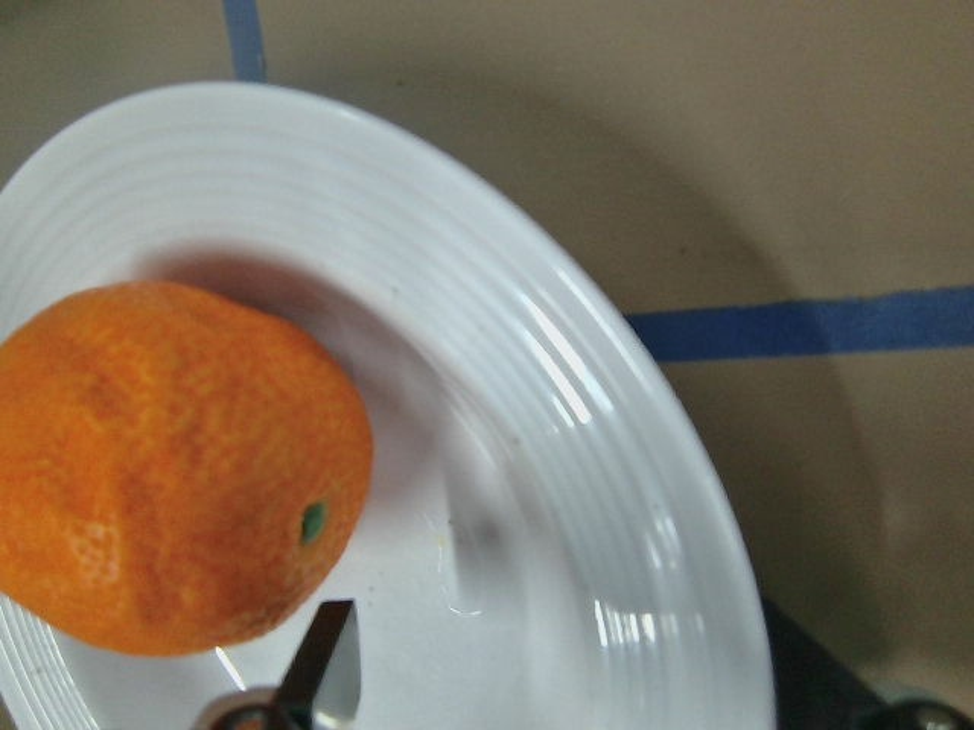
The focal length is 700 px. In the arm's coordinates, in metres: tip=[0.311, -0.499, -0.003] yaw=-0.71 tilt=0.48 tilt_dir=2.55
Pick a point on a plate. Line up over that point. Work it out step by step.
Plate: pixel (542, 569)
Going straight down, the gripper lands at: (543, 624)
Offset right in the image ≈ 0.005 m
Offset up in the image ≈ 0.020 m
Image right, in the arm's axes = (cos(yaw), sin(yaw)) = (cos(-0.71), sin(-0.71)) = (0.758, -0.652)
Image up, in the arm's axes = (-sin(yaw), cos(yaw)) = (0.652, 0.758)
Move = offset right × image right + offset up × image up = 0.005 × (0.758, -0.652) + 0.020 × (0.652, 0.758) = (0.017, 0.012) m
Target = tip + move = (0.311, -0.499) + (0.017, 0.012) = (0.328, -0.487) m
Length of the move = √(0.017² + 0.012²) = 0.021 m
Lined up before the move (within 0.02 m)? 0.021 ≥ 0.02, so no
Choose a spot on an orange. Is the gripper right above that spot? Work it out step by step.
Orange: pixel (187, 440)
Going straight down, the gripper lands at: (543, 624)
Offset right in the image ≈ -0.039 m
Offset up in the image ≈ 0.053 m
Image right, in the arm's axes = (cos(yaw), sin(yaw)) = (cos(-0.71), sin(-0.71)) = (0.758, -0.652)
Image up, in the arm's axes = (-sin(yaw), cos(yaw)) = (0.652, 0.758)
Move = offset right × image right + offset up × image up = -0.039 × (0.758, -0.652) + 0.053 × (0.652, 0.758) = (0.005, 0.066) m
Target = tip + move = (0.311, -0.499) + (0.005, 0.066) = (0.316, -0.433) m
Length of the move = √(0.005² + 0.066²) = 0.066 m
Lined up (within 0.02 m)? 0.066 ≥ 0.02, so no
